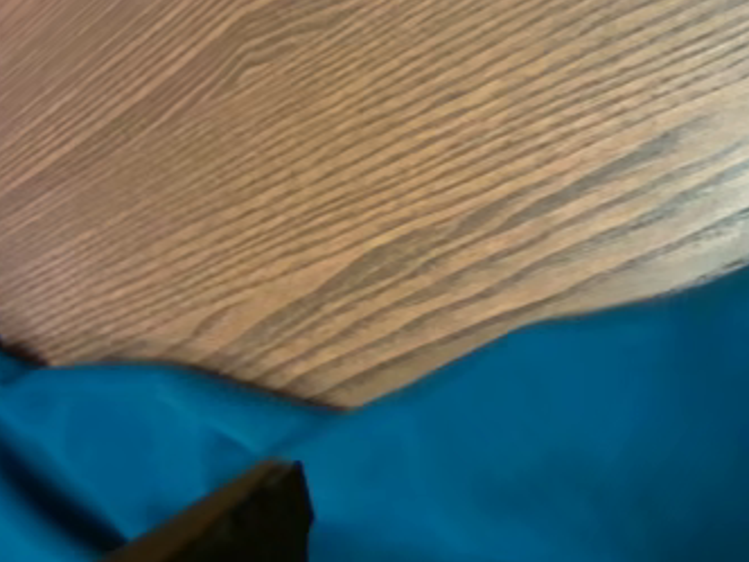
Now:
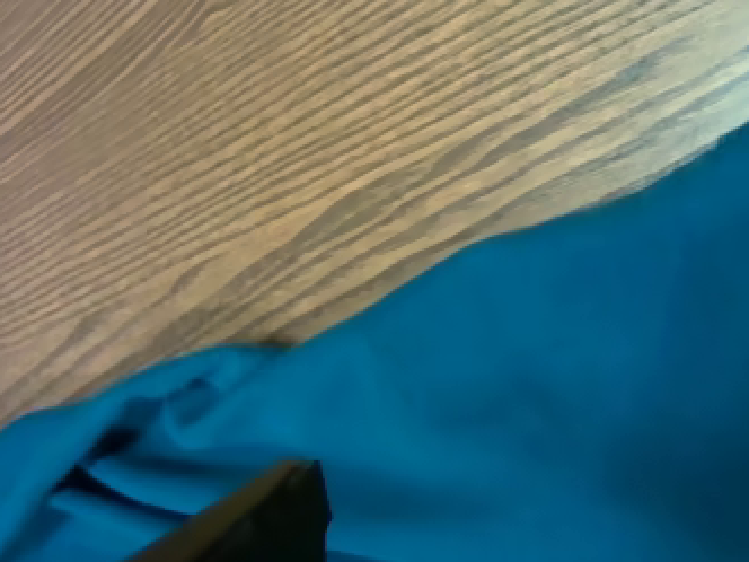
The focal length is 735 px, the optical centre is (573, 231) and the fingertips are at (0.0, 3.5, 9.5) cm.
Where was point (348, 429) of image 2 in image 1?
[373, 501]
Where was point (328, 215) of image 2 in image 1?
[353, 268]
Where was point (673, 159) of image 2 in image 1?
[691, 232]
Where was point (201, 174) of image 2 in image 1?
[230, 222]
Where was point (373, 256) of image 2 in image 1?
[395, 309]
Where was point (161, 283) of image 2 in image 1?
[183, 325]
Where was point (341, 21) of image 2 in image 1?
[375, 82]
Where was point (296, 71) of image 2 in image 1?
[329, 127]
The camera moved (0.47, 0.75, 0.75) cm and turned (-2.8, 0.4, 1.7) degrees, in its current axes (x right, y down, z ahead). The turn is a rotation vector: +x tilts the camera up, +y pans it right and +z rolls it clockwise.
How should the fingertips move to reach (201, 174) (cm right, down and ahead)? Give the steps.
Same point in image 1: (230, 222)
Lens distortion: small
With the camera's turn undone = (230, 222) rotated by (2.8, -0.4, -1.7) degrees = (223, 196)
Disparity in x = 223 − 201 = 22 px
Pixels from centre = 223 − 573 = -350 px
Depth = (focal length × move right − pixels from centre × move ahead) / disparity = (735 × 0.47 − (-350) × 0.75) / 22 = (345.45 − (-262.5)) / 22 = 607.95 / 22 = 27.6 cm
Right of the camera = (x − centre x) × depth / focal length = (201 − 573) × 27.6 / 735 = -14.0 cm
Down from the camera = (y − centre y) × depth / focal length = (174 − 231) × 27.6 / 735 = -2.1 cm
Offset = (right, down, depth) − fingertips = (-14.0, -2.1, 27.6) − (0.0, 3.5, 9.5) = (-14.0, -5.6, 18.1) cm
Would closing now pinch that exact spot? no
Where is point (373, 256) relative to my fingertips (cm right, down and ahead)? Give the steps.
Same point in image 1: (395, 309)
Lens distortion: small
With the camera's turn undone = (395, 309) rotated by (2.8, -0.4, -1.7) degrees = (392, 278)
Disparity in y = 278 − 256 = 22 px
Pixels from centre = 278 − 231 = 47 px
Depth = (focal length × move down − pixels from centre × move ahead) / disparity = (735 × 0.75 − 47 × 0.75) / 22 = (551.25 − 35.25) / 22 = 516 / 22 = 23.5 cm
Right of the camera = (x − centre x) × depth / focal length = (373 − 573) × 23.5 / 735 = -6.4 cm
Down from the camera = (y − centre y) × depth / focal length = (256 − 231) × 23.5 / 735 = 0.8 cm
Offset = (right, down, depth) − fingertips = (-6.4, 0.8, 23.5) − (0.0, 3.5, 9.5) = (-6.4, -2.7, 14.0) cm
Would closing now pinch that exact spot? no
